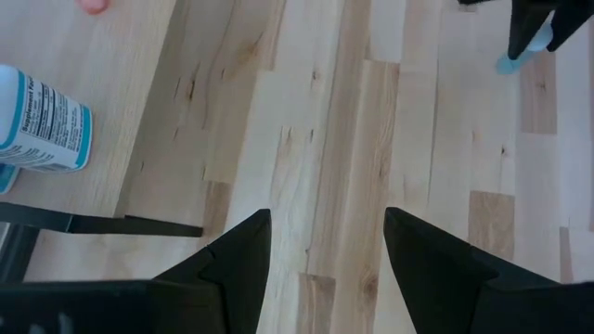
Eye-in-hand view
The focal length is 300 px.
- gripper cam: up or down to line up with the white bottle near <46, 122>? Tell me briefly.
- Up.
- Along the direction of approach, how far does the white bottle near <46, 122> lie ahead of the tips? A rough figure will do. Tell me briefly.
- 8 cm.
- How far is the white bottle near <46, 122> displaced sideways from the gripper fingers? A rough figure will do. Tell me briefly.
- Best guess: 16 cm to the left.
